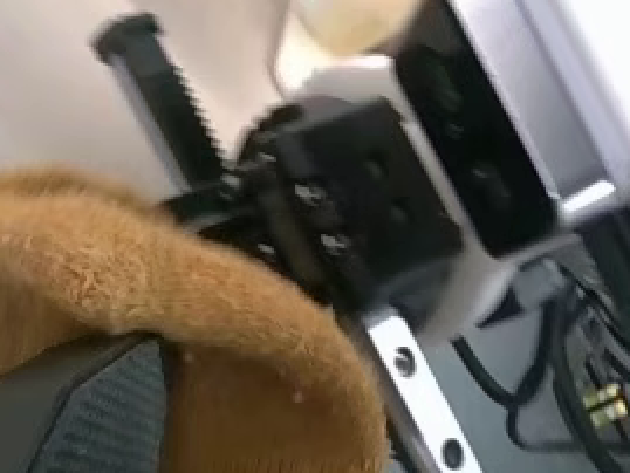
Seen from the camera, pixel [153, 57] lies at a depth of 7.5 in.
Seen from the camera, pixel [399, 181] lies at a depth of 5.9 in.
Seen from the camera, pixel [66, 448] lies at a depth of 2.9 in.
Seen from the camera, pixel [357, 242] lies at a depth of 5.9 in.
